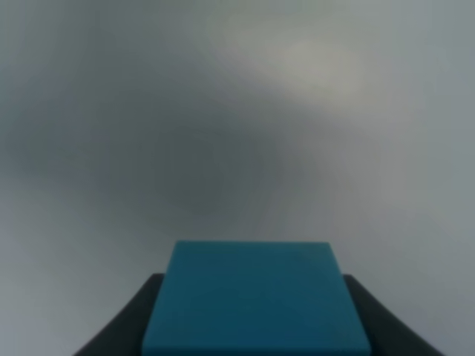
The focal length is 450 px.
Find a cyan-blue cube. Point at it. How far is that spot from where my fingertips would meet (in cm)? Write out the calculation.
Where the fingertips would meet: at (253, 290), depth ≈ 12.4 cm
Cyan-blue cube: at (233, 298), depth ≈ 9.6 cm
Ahead = object depth - fingertip depth = 9.6 - 12.4 = -2.8 cm
Right of the fingertips ≈ -0.5 cm
Down from the fingertips ≈ -0.5 cm
Distance = √(ahead² + right² + down²) = √((-2.8)² + (-0.5)² + (-0.5)²) = 2.9 cm
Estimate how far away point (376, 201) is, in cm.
19.7
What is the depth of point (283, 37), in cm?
17.6
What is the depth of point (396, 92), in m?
0.183
